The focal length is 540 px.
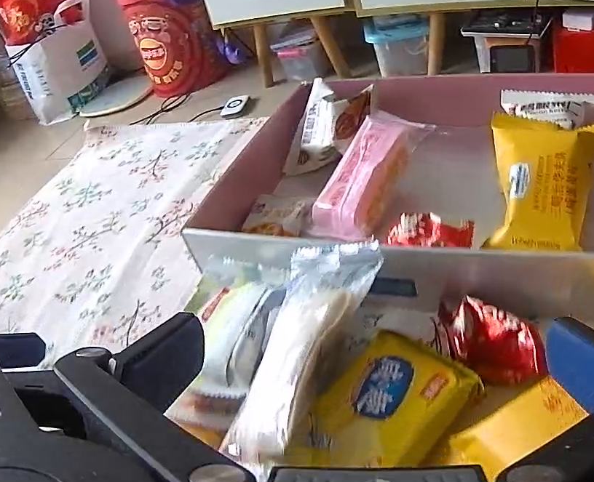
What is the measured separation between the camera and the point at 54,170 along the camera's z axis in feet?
4.71

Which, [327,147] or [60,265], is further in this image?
[60,265]

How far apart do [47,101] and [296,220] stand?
163.4cm

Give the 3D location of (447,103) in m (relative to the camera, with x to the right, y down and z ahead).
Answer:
(0.116, -0.107, 0.399)

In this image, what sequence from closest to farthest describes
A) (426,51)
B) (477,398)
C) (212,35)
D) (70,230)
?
(477,398), (70,230), (426,51), (212,35)

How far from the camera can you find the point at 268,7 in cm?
118.3

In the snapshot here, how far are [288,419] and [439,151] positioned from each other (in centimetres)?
25.0

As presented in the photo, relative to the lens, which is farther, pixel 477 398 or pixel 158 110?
pixel 158 110

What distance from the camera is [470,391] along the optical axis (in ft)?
0.71

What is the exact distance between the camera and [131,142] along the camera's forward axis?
0.57 meters

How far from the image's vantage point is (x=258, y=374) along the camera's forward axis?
9.54 inches

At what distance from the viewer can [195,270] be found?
0.37 metres

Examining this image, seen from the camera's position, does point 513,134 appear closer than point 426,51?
Yes

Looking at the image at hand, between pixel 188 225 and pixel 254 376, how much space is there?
0.11 meters

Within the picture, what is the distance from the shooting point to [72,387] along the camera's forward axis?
0.268 ft

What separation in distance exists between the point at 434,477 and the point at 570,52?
114.9 centimetres

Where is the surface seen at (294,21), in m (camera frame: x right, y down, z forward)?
(-0.017, -0.552, 1.292)

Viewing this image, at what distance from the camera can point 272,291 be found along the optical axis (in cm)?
28.2

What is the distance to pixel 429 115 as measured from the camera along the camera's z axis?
0.41m

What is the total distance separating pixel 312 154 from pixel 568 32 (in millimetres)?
860

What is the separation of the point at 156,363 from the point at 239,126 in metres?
0.43

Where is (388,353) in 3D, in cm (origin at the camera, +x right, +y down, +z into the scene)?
(4.1, 5.2, 24.1)

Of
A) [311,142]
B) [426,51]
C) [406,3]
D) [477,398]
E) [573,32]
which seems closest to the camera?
[477,398]
